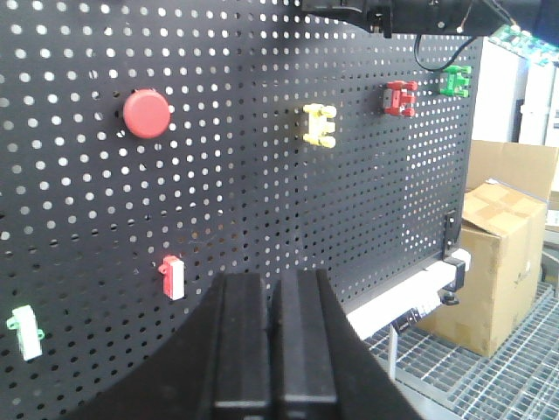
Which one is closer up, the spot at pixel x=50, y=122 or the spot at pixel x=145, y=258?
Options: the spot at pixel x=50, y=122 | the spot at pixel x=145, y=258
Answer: the spot at pixel x=50, y=122
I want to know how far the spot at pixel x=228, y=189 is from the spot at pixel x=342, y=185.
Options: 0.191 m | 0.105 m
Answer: 0.191 m
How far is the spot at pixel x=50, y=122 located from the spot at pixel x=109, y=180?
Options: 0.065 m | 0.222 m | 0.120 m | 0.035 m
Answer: 0.065 m
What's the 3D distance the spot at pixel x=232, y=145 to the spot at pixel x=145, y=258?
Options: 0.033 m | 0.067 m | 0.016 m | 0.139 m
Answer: 0.139 m
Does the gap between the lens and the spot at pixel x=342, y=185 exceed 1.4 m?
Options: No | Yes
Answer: No
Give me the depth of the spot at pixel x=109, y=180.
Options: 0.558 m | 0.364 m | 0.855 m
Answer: 0.364 m
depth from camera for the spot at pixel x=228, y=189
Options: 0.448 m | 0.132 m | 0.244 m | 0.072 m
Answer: 0.448 m
